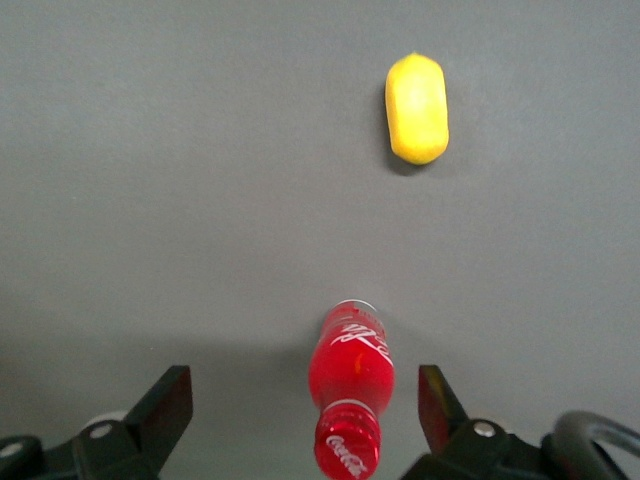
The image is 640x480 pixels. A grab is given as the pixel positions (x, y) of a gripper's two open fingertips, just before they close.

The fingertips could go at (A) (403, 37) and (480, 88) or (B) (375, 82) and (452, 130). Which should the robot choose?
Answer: B

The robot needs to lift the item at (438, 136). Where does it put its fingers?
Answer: [[372, 118], [451, 110]]

